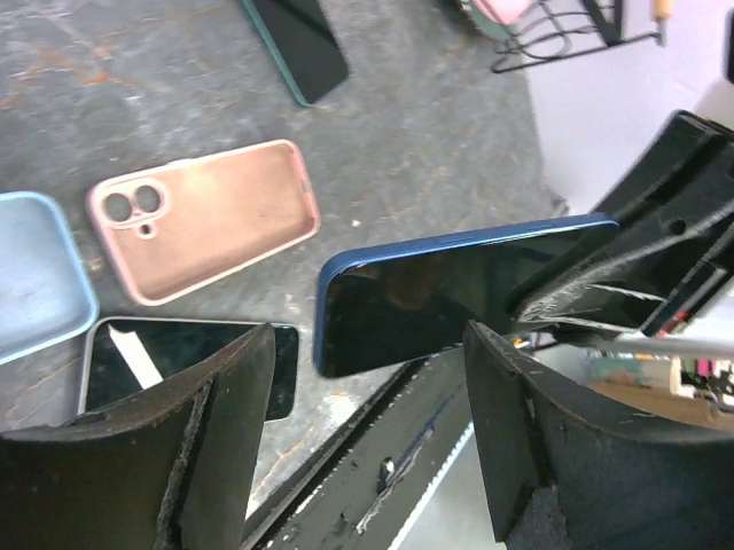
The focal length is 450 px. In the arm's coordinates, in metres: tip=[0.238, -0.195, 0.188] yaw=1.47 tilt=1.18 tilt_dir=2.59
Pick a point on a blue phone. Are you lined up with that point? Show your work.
Blue phone: at (396, 303)
Going straight down, the gripper lands at: (161, 330)
Error right in the image ~ 0.027 m
Error up in the image ~ 0.011 m
Image right, in the arm's axes = (cos(yaw), sin(yaw)) = (cos(1.47), sin(1.47)) = (0.101, 0.995)
Image up, in the arm's axes = (-sin(yaw), cos(yaw)) = (-0.995, 0.101)
Move = error right * image right + error up * image up = 0.027 * (0.101, 0.995) + 0.011 * (-0.995, 0.101) = (-0.008, 0.028) m
Target = tip + move = (0.238, -0.195) + (-0.008, 0.028) = (0.230, -0.167) m
Length of the move = sqrt((-0.008)**2 + 0.028**2) = 0.029 m
Lined up (within 0.02 m)? 0.029 >= 0.02, so no
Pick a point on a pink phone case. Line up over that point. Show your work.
Pink phone case: at (227, 209)
Going straight down, the gripper lands at: (161, 330)
Error right in the image ~ 0.041 m
Error up in the image ~ 0.082 m
Image right, in the arm's axes = (cos(yaw), sin(yaw)) = (cos(1.47), sin(1.47)) = (0.101, 0.995)
Image up, in the arm's axes = (-sin(yaw), cos(yaw)) = (-0.995, 0.101)
Move = error right * image right + error up * image up = 0.041 * (0.101, 0.995) + 0.082 * (-0.995, 0.101) = (-0.077, 0.049) m
Target = tip + move = (0.238, -0.195) + (-0.077, 0.049) = (0.161, -0.146) m
Length of the move = sqrt((-0.077)**2 + 0.049**2) = 0.091 m
Lined up already (within 0.02 m)? 0.091 >= 0.02, so no
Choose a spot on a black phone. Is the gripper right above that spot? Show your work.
Black phone: at (294, 29)
Going straight down, the gripper lands at: (161, 330)
Error right in the image ~ 0.086 m
Error up in the image ~ 0.231 m
Image right, in the arm's axes = (cos(yaw), sin(yaw)) = (cos(1.47), sin(1.47)) = (0.101, 0.995)
Image up, in the arm's axes = (-sin(yaw), cos(yaw)) = (-0.995, 0.101)
Move = error right * image right + error up * image up = 0.086 * (0.101, 0.995) + 0.231 * (-0.995, 0.101) = (-0.221, 0.109) m
Target = tip + move = (0.238, -0.195) + (-0.221, 0.109) = (0.017, -0.086) m
Length of the move = sqrt((-0.221)**2 + 0.109**2) = 0.246 m
Lined up (within 0.02 m)? 0.246 >= 0.02, so no
